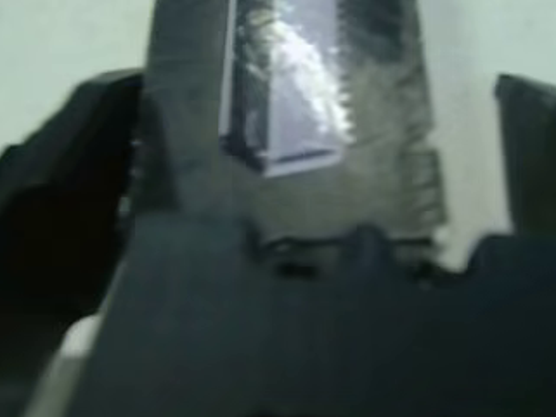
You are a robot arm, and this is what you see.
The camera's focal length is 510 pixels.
please estimate depth for the lid seen at (305, 9)
[inches] Just the number.

3.8

distance the lid seen at (305, 9) and point (458, 142)
[inches] Just the number.

2.2

What is the direct line distance between point (487, 184) and point (63, 127)? [inches] Just the number.

3.7

Give me the depth of point (451, 25). [inches] Just the number.

5.3

How far from the camera would you say point (239, 180) is? [inches] Just the number.

3.4

